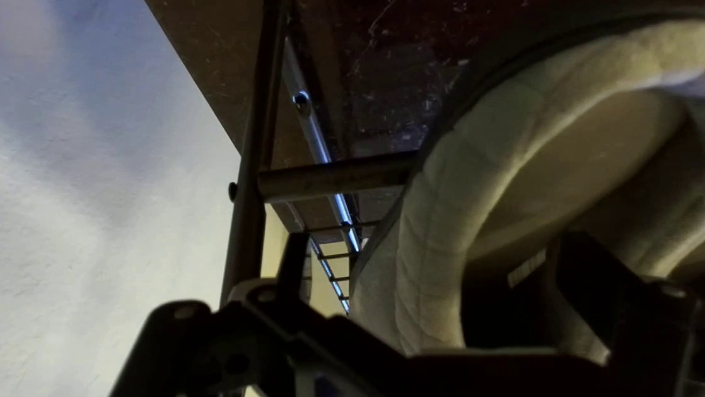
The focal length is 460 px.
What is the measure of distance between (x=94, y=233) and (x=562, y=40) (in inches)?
23.90

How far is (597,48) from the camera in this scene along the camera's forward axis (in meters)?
0.10

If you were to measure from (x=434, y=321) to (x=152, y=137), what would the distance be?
68.1 cm

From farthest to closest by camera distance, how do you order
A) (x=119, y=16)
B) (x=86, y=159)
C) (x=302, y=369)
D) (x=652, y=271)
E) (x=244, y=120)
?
(x=119, y=16) > (x=86, y=159) > (x=244, y=120) > (x=652, y=271) > (x=302, y=369)

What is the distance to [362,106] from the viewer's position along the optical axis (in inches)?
14.40

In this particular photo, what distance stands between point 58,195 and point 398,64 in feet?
1.41

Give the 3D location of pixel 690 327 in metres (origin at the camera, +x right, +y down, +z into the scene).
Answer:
(0.069, 0.027, 0.096)

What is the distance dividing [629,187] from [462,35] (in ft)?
0.62

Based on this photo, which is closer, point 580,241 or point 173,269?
point 580,241

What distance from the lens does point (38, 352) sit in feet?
1.57

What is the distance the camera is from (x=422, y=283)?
0.16m

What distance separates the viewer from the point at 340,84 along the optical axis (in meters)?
0.34

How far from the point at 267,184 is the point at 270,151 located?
0.02 meters

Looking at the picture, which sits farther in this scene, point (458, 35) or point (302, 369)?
point (458, 35)

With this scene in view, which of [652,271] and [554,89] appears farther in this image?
[652,271]

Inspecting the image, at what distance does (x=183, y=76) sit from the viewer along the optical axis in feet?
2.79

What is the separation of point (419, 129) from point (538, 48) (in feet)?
0.93

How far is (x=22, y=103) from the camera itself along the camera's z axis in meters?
0.49

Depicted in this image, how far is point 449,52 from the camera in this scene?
322 millimetres

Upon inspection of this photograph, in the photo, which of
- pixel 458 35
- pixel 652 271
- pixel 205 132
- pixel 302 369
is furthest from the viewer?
pixel 205 132

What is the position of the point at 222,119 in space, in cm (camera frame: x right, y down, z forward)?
(-10.5, -6.4, 37.2)

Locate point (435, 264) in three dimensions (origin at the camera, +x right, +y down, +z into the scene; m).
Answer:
(0.027, 0.022, 0.152)

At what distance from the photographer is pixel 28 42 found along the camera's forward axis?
0.51 meters
